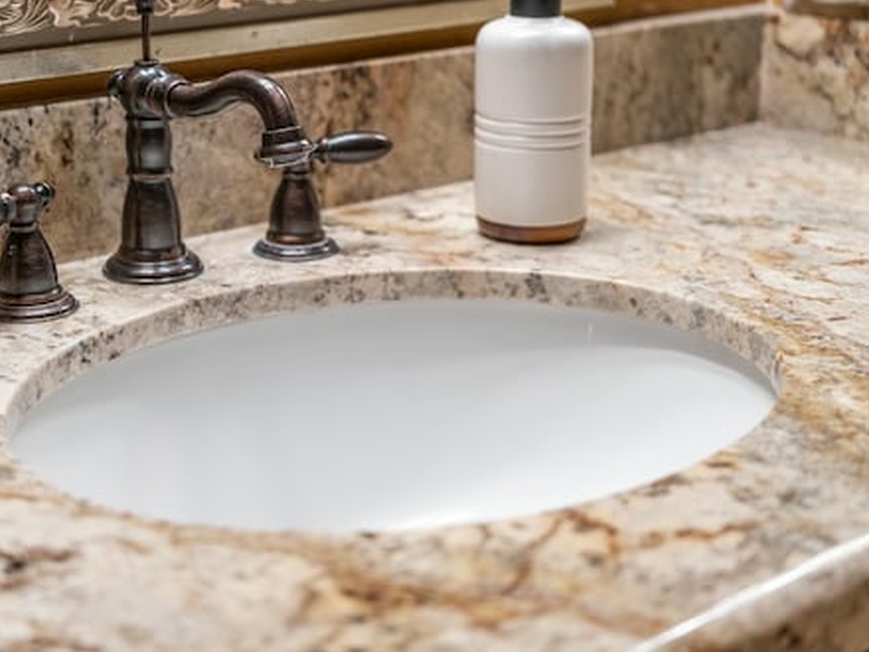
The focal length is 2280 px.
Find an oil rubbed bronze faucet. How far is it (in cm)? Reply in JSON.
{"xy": [153, 149], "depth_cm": 136.5}
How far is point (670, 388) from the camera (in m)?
1.35
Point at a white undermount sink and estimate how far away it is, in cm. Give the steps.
Position in the image: (392, 413)
Edge pixels: (12, 443), (771, 390)
Size in the image = √((771 - 12)² + (443 - 390)²) = 761 px
Real size ≈ 45.3 cm
Distance = focal length × real size / size in the image = 2280 × 45.3 / 761 = 135.7 cm
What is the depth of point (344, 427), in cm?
137.7
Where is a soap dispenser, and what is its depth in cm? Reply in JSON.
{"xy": [534, 109], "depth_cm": 143.5}
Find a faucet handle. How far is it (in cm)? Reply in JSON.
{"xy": [18, 251], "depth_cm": 130.8}
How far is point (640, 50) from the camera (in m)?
1.70
